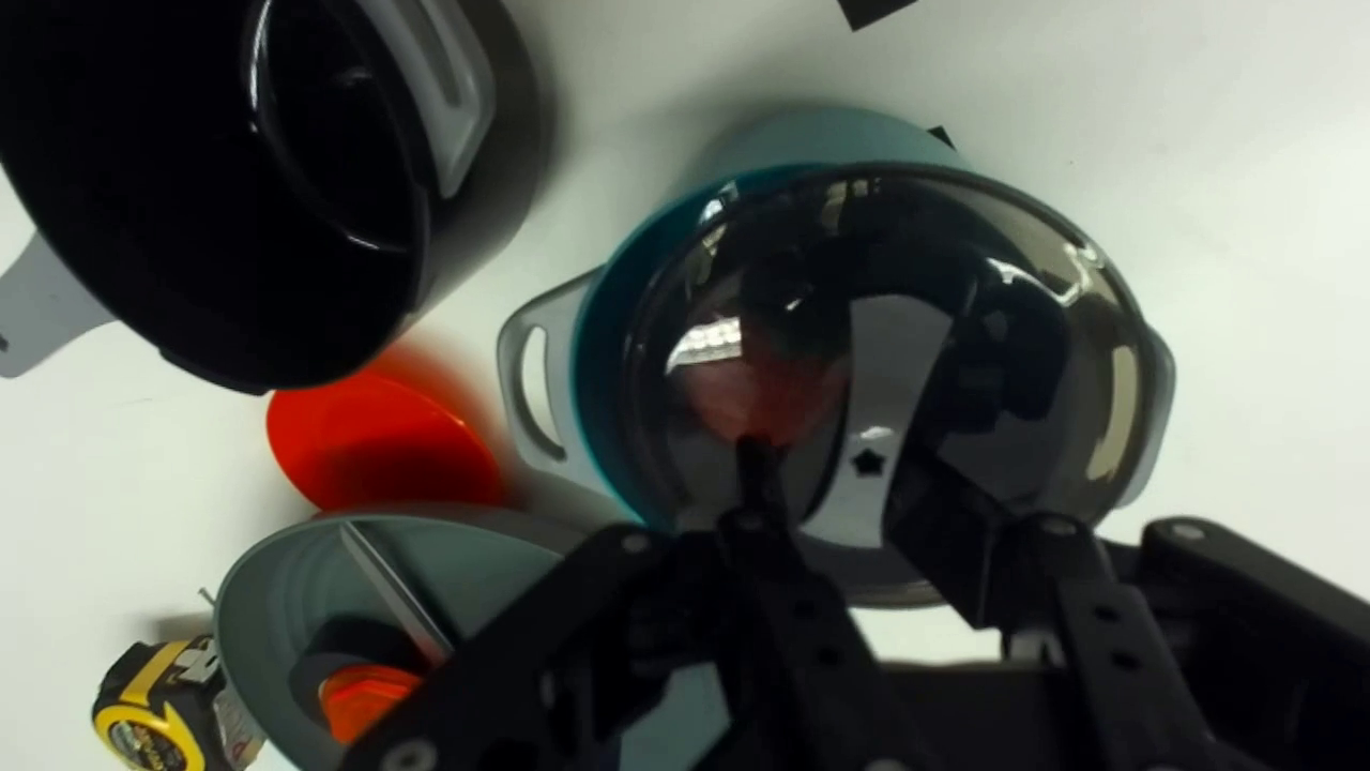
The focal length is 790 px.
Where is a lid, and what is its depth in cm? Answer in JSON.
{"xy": [898, 353], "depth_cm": 16.0}
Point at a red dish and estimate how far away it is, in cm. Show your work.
Pixel: (385, 450)
Endpoints: (267, 433), (489, 424)
Span in pixels = √((489 - 267)² + (433 - 424)²) = 222 px
Real span ≈ 8.7 cm
Depth = focal length · real span / span in pixels = 790 · 8.7 / 222 = 31.0 cm
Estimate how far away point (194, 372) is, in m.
0.206
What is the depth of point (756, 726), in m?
0.088
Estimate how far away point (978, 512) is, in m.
0.132
